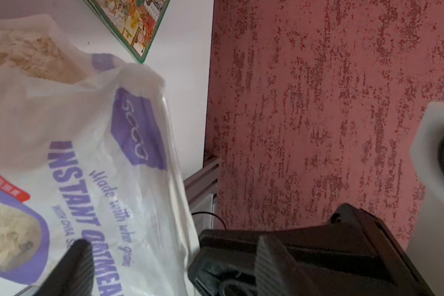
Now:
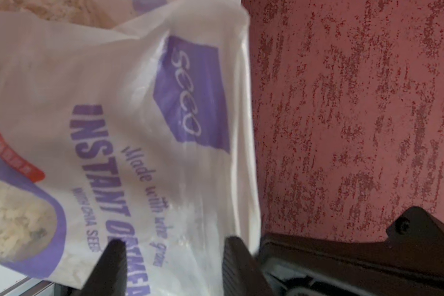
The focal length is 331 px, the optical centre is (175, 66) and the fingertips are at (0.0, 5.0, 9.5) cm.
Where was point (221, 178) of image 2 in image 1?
[166, 191]
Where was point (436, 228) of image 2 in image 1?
[357, 220]
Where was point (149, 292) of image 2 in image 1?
[121, 289]
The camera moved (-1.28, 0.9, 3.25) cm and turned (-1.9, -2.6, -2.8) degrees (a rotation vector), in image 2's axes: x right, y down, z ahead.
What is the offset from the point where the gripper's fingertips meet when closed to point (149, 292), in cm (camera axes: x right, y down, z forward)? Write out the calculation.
In image 1: (121, 289)
Lens distortion: small, but non-square pixels can throw off triangulation
Depth by eye: about 12.9 cm
Right of the camera: about -1.0 cm
Down from the camera: about 8.3 cm
From the fingertips = (right, down, depth) - fingertips = (-1.0, 8.3, 12.9) - (0.0, 5.0, 9.5) = (-1.0, 3.3, 3.4) cm
Would closing now pinch that exact spot? no
